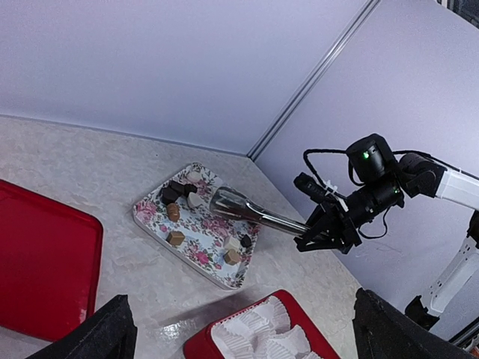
In the gripper's forward direction, the gap from the tips to the floral tray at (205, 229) measures 327 mm.
Relative to the jaws, the side-to-side position of the floral tray is 63 mm left.
The side offset from the fingertips to the red lid at (50, 241) works out to 234 mm left.
Projected onto the approach axis, the distance from the fingertips to the red lid at (50, 241) comes to 141 mm.
